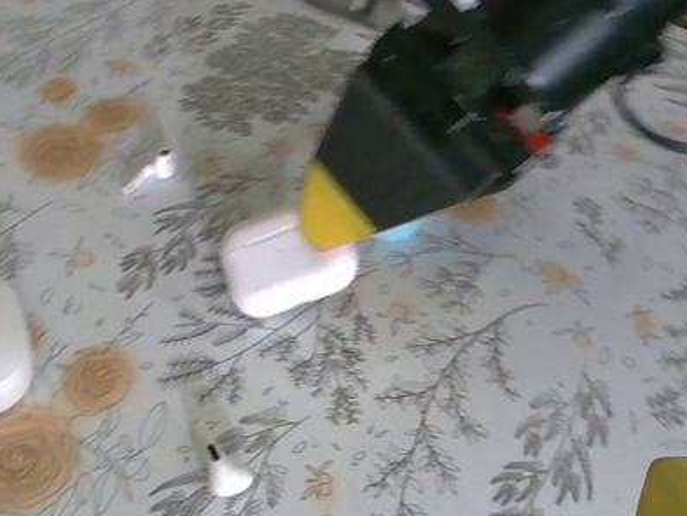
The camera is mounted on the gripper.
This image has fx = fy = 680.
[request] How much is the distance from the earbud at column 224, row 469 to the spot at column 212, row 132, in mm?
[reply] Close to 210 millimeters.
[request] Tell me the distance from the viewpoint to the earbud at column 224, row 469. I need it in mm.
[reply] Its depth is about 239 millimeters.
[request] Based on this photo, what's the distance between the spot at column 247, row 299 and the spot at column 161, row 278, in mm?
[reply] Looks like 49 millimeters.
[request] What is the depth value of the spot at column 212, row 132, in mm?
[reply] It's roughly 385 millimeters from the lens.
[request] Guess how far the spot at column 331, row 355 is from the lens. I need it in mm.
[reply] That's 299 millimeters.
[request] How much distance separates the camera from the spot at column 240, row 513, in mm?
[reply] 244 millimeters from the camera.
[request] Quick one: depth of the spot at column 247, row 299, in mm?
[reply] Depth: 286 millimeters.
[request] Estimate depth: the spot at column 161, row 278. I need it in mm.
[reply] 307 millimeters from the camera.
